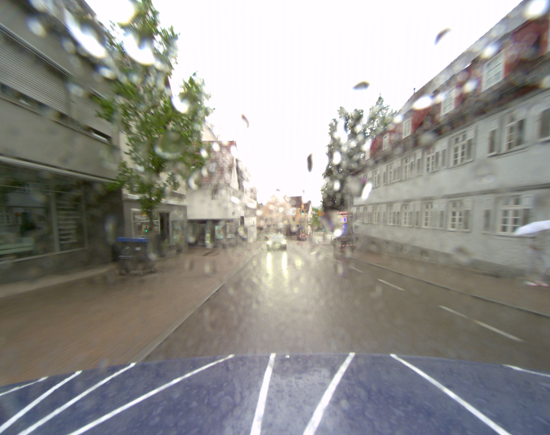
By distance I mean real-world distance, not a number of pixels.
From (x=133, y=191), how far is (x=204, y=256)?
7108 mm

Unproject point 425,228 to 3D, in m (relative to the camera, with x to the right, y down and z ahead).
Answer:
(8.27, 0.65, 12.81)

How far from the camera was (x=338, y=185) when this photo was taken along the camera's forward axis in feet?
90.8

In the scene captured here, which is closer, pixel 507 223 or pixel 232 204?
pixel 507 223

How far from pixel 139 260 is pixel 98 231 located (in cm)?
351

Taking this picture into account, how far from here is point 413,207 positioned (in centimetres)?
1374

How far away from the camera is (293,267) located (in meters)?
11.0

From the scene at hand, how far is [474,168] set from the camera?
31.7ft

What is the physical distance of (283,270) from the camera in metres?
10.0

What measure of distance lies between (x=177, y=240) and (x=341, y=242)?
497 inches

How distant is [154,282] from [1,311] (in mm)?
3383

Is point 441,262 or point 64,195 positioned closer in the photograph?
point 64,195

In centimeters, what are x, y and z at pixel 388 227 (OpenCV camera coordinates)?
(817, 75, 1684)

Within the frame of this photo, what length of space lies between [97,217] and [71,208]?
0.95 m

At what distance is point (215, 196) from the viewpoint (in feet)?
68.6

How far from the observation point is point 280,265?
11.6 m

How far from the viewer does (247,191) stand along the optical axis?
3259 centimetres

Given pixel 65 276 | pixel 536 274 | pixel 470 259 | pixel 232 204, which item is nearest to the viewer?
pixel 536 274

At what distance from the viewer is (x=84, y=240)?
9.25 metres

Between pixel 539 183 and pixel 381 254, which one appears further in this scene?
pixel 381 254

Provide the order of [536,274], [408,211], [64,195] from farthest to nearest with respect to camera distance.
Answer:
[408,211], [64,195], [536,274]

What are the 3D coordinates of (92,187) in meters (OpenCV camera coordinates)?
(-7.36, -1.20, 9.49)

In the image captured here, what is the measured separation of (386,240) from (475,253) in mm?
7498
